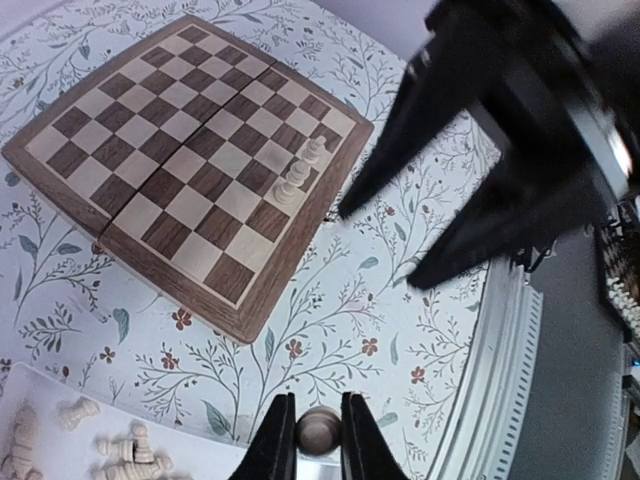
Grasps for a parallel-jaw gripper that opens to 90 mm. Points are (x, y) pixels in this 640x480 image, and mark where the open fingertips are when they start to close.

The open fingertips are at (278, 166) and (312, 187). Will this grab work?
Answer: Yes

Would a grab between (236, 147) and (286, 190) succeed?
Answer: No

